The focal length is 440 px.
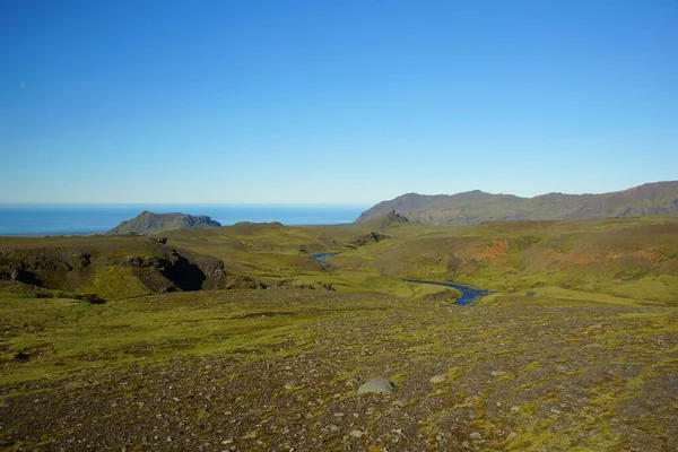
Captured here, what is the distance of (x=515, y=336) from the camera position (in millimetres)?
34688

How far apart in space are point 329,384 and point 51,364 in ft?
81.5

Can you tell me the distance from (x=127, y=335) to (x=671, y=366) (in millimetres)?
46626

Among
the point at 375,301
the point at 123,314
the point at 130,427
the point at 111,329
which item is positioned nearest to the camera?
the point at 130,427

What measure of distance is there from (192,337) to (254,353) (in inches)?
507

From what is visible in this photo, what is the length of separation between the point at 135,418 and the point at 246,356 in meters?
13.1

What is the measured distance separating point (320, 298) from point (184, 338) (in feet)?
99.0

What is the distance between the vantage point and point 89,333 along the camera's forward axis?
46.4m

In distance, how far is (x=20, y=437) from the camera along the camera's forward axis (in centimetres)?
1986

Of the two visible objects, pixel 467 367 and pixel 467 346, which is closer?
pixel 467 367

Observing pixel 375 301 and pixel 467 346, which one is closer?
pixel 467 346

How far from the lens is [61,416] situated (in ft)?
73.6

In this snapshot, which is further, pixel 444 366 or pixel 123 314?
pixel 123 314

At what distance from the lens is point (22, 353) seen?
3825 cm

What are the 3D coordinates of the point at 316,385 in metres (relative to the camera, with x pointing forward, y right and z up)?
(24.61, -1.24, -8.98)

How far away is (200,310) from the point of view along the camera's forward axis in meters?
62.6

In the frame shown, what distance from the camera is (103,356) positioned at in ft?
123

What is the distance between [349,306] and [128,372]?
3747 cm

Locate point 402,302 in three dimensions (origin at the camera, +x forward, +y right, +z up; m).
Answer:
(70.25, 10.24, -12.23)

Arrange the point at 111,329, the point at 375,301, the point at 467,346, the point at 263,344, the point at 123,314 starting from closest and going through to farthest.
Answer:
1. the point at 467,346
2. the point at 263,344
3. the point at 111,329
4. the point at 123,314
5. the point at 375,301

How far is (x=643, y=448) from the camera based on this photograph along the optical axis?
45.1 feet

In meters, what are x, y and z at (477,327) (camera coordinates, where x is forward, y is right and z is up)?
(40.62, 12.83, -9.38)

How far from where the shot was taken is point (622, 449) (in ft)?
45.2
